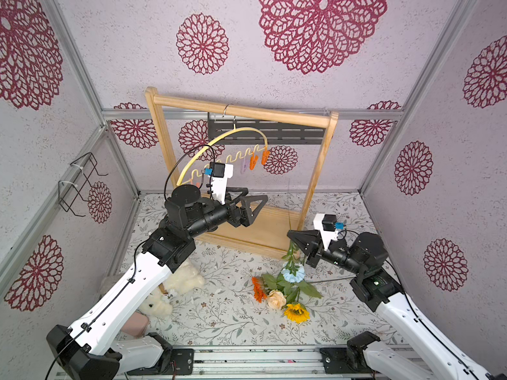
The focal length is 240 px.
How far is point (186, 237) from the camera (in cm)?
49.8
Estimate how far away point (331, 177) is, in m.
1.24
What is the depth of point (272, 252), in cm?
97.2
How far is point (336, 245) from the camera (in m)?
0.60
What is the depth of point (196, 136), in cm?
104.1
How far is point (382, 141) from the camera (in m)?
1.07
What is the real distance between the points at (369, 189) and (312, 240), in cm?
83.0
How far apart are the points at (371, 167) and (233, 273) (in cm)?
83.9
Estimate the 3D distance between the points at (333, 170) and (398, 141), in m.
0.29
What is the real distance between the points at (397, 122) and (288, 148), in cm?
43.9
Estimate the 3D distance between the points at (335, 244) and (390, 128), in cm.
72.4
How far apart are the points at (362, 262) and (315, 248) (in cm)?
12.1
